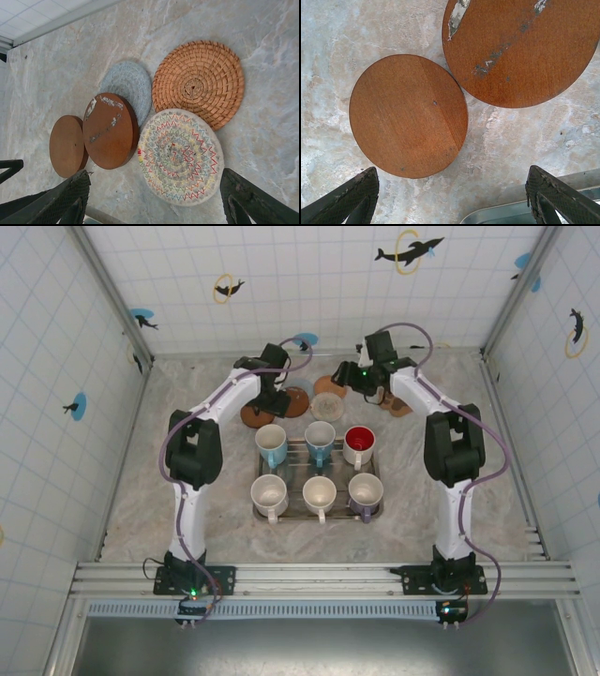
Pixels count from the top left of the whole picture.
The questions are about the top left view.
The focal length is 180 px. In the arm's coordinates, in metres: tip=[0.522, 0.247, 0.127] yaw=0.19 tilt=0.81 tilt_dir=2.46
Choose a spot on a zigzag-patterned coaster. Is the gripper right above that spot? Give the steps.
Zigzag-patterned coaster: pixel (180, 156)
Where the gripper would land: (213, 158)
Gap right in the image ≈ -0.038 m
Gap up in the image ≈ 0.000 m
Image right, in the arm's axes = (cos(yaw), sin(yaw)) = (cos(0.19), sin(0.19)) = (0.982, 0.189)
Image up, in the arm's axes = (-sin(yaw), cos(yaw)) = (-0.189, 0.982)
Move = gap right × image right + gap up × image up = -0.038 × (0.982, 0.189) + 0.000 × (-0.189, 0.982) = (-0.037, -0.007) m
New position = tip + move = (0.522, 0.247) + (-0.037, -0.007) = (0.485, 0.240) m
Distance to move = √((-0.037)² + (-0.007)²) = 0.038 m
Lined up (within 0.02 m)? 0.038 ≥ 0.02, so no
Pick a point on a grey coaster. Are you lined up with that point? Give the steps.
Grey coaster: pixel (128, 84)
Where the gripper would land: (213, 158)
Gap right in the image ≈ -0.114 m
Gap up in the image ≈ 0.095 m
Image right, in the arm's axes = (cos(yaw), sin(yaw)) = (cos(0.19), sin(0.19)) = (0.982, 0.189)
Image up, in the arm's axes = (-sin(yaw), cos(yaw)) = (-0.189, 0.982)
Move = gap right × image right + gap up × image up = -0.114 × (0.982, 0.189) + 0.095 × (-0.189, 0.982) = (-0.130, 0.072) m
New position = tip + move = (0.522, 0.247) + (-0.130, 0.072) = (0.392, 0.319) m
Distance to move = √((-0.130)² + 0.072²) = 0.149 m
Lined up (within 0.02 m)? 0.149 ≥ 0.02, so no
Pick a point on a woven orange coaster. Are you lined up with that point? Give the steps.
Woven orange coaster: pixel (198, 81)
Where the gripper would land: (213, 158)
Gap right in the image ≈ -0.014 m
Gap up in the image ≈ 0.082 m
Image right, in the arm's axes = (cos(yaw), sin(yaw)) = (cos(0.19), sin(0.19)) = (0.982, 0.189)
Image up, in the arm's axes = (-sin(yaw), cos(yaw)) = (-0.189, 0.982)
Move = gap right × image right + gap up × image up = -0.014 × (0.982, 0.189) + 0.082 × (-0.189, 0.982) = (-0.029, 0.078) m
New position = tip + move = (0.522, 0.247) + (-0.029, 0.078) = (0.493, 0.325) m
Distance to move = √((-0.029)² + 0.078²) = 0.083 m
Lined up (within 0.02 m)? 0.083 ≥ 0.02, so no
